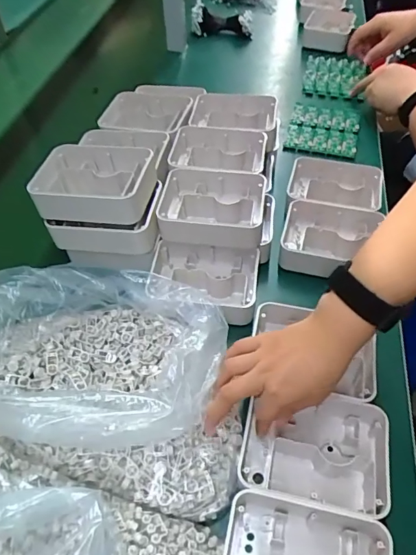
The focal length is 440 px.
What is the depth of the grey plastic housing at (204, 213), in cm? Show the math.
Opposite edges: (157, 209), (263, 209)
True size ≈ 13.3 cm
Apparent size = 263 - 157 = 106 px
Distance = focal length × true size / apparent size = 440 × 13.3 / 106 = 55.2 cm
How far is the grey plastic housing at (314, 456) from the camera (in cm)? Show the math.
Opposite edges: (239, 459), (389, 458)
True size ≈ 14.0 cm
Apparent size = √((389 - 239)² + (459 - 458)²) = 150 px
Distance = focal length × true size / apparent size = 440 × 14.0 / 150 = 41.1 cm
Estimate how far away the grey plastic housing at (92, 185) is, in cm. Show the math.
Opposite edges: (30, 180), (154, 187)
True size ≈ 14.8 cm
Apparent size = √((154 - 30)² + (187 - 180)²) = 124 px
Distance = focal length × true size / apparent size = 440 × 14.8 / 124 = 52.5 cm
